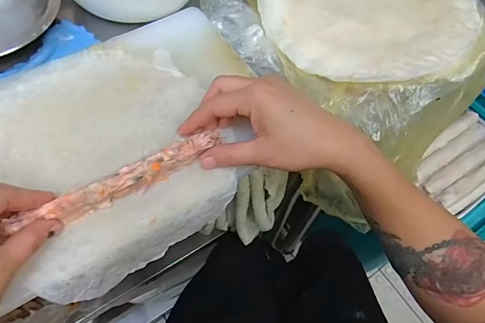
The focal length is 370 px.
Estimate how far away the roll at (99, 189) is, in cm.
30.5
